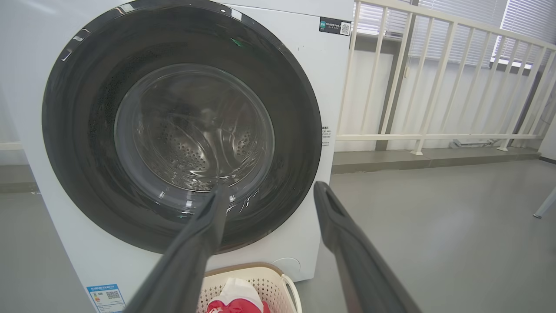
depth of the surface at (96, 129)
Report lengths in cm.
35.3
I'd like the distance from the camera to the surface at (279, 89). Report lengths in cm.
39.3
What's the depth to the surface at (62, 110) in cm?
31.7
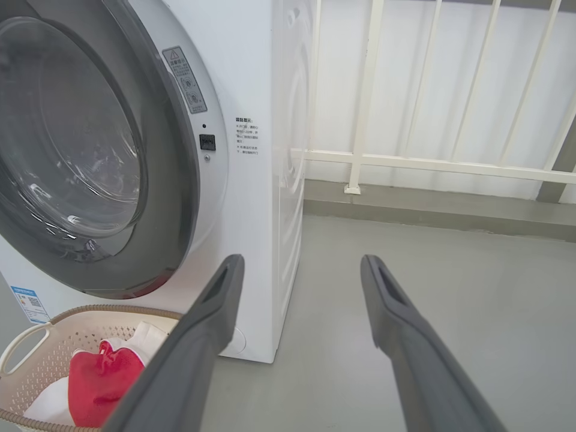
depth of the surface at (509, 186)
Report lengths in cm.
138.8
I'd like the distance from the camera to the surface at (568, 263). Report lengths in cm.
101.5
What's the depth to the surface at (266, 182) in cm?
42.7
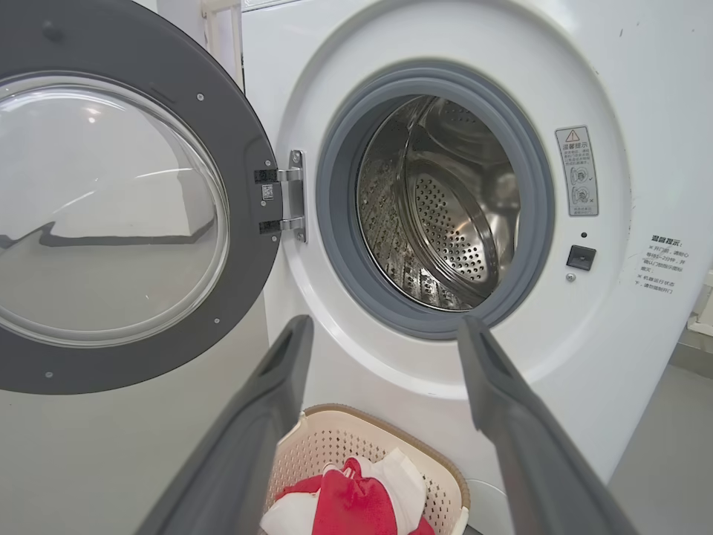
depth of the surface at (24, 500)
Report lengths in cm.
58.3
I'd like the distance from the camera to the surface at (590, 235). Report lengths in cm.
34.3
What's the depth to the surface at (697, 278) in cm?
28.2
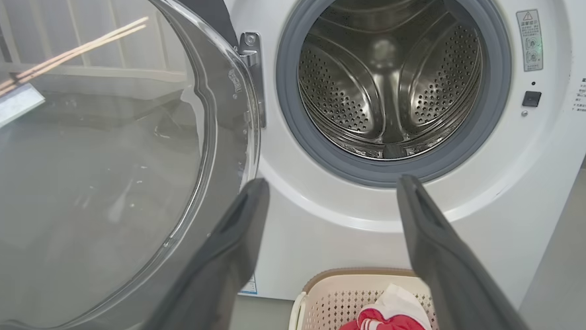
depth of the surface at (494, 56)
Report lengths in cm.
39.9
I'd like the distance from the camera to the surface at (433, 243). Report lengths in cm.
6.9
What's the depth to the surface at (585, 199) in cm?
97.4
